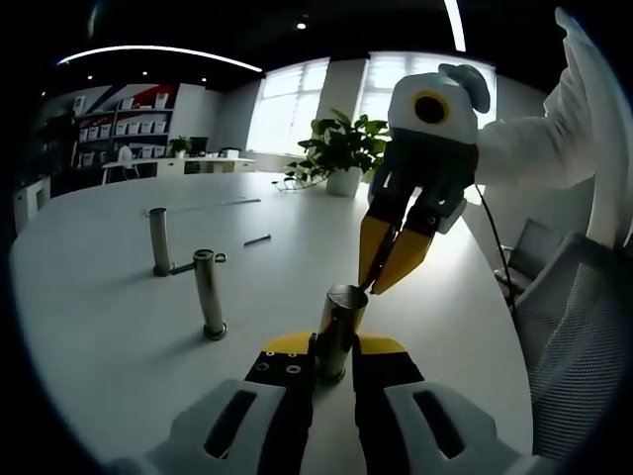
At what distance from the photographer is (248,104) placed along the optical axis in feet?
12.095

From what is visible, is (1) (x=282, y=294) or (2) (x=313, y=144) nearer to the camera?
(1) (x=282, y=294)

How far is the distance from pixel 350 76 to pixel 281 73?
1.812 meters

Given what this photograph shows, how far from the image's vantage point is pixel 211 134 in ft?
14.449

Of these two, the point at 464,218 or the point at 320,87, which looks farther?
the point at 320,87

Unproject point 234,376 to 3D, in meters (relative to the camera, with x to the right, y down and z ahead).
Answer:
(-0.057, 0.081, 0.098)

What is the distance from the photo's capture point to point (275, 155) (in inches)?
132.24

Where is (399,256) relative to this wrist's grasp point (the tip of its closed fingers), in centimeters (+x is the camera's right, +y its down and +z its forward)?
(4.0, -4.9, 1.2)

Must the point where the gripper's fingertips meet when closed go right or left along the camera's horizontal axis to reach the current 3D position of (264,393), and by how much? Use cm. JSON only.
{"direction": "left", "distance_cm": 2.5}

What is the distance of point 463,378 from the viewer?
115 millimetres

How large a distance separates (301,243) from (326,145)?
56.7cm

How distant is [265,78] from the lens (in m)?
3.358

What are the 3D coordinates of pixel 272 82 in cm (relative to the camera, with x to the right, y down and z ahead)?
(-116.4, -323.4, 326.4)

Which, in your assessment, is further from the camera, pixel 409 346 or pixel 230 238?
pixel 230 238

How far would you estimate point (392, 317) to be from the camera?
0.607 ft

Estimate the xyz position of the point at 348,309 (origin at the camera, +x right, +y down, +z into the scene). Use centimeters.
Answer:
(0.8, 3.0, 9.0)

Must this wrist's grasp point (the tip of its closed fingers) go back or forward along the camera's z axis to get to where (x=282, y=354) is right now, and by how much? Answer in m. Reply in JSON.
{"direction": "back", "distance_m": 0.034}

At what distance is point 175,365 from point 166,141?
5.624 meters

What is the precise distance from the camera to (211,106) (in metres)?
4.046

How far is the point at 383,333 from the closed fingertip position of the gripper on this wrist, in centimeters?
6.4

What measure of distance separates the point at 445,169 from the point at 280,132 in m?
3.838

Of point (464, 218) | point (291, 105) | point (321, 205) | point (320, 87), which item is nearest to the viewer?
point (321, 205)

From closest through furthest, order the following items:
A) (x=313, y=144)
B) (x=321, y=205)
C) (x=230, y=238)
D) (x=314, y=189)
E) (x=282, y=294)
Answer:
(x=282, y=294), (x=230, y=238), (x=321, y=205), (x=313, y=144), (x=314, y=189)

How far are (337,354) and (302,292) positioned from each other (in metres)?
0.101

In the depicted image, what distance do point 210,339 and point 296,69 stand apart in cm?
430.9

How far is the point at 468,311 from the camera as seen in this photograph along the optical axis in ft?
0.685

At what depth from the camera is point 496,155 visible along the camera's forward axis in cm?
14.8
